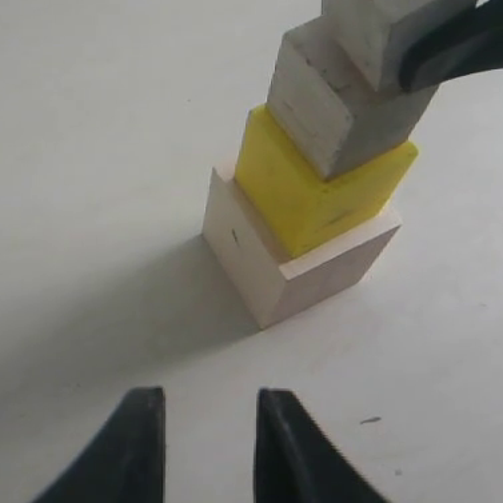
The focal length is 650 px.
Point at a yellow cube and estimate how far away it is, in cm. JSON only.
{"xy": [307, 211], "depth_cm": 31.3}
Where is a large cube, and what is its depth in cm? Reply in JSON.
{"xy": [342, 122], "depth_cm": 26.7}
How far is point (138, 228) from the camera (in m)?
0.444
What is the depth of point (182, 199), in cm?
45.7
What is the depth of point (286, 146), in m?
0.308
